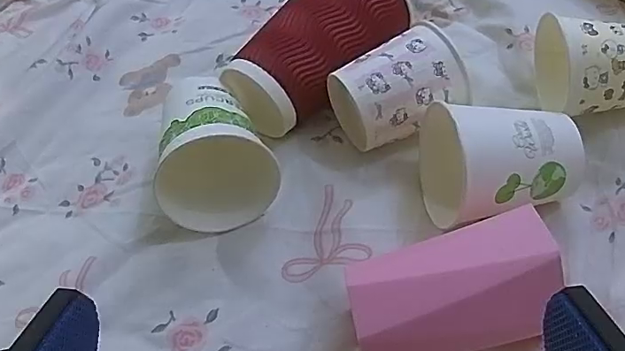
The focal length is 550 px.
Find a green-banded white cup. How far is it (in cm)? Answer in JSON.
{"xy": [214, 156], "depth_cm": 29.3}
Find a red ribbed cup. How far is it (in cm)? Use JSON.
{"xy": [320, 55], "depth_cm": 35.3}
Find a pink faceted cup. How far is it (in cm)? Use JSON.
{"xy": [453, 298], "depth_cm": 22.4}
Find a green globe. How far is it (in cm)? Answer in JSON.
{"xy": [497, 165], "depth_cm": 26.8}
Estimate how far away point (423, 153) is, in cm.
32.6
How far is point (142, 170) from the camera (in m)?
0.361
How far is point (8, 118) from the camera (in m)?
0.393
